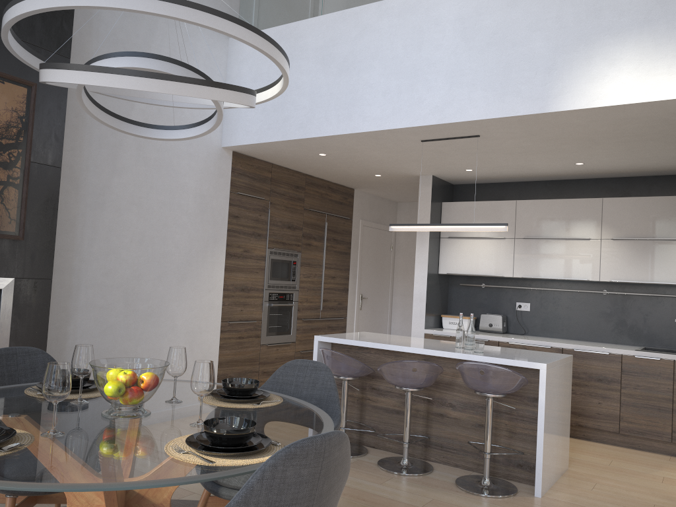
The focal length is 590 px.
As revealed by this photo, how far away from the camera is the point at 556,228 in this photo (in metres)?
5.81

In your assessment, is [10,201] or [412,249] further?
[412,249]

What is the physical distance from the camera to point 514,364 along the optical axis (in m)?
3.88

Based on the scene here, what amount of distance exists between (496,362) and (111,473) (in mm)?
2959

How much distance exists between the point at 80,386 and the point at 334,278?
5010 millimetres

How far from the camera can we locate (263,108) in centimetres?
527

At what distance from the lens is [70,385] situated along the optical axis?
182 centimetres

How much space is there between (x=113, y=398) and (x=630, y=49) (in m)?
3.52

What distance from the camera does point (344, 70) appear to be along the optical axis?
4805 mm

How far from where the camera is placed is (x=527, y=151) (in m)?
4.99

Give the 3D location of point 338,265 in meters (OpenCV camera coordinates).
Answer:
(0.00, 0.14, 7.24)

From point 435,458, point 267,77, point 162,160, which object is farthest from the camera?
point 267,77

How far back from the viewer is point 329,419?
2223 mm

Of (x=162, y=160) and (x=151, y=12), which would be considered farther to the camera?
(x=162, y=160)

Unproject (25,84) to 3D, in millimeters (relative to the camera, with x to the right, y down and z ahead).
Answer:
(-1936, -1049, 3626)

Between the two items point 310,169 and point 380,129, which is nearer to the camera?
point 380,129

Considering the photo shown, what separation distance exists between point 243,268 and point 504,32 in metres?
3.20

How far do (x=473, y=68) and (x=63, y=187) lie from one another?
121 inches

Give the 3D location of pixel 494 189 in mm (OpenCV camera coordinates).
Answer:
(1737, -716, 6512)

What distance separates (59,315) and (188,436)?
2785 mm

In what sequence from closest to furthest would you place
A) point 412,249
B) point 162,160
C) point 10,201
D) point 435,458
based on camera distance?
point 10,201 → point 435,458 → point 162,160 → point 412,249

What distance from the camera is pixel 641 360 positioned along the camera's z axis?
507cm

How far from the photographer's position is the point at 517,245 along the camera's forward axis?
6.00 m
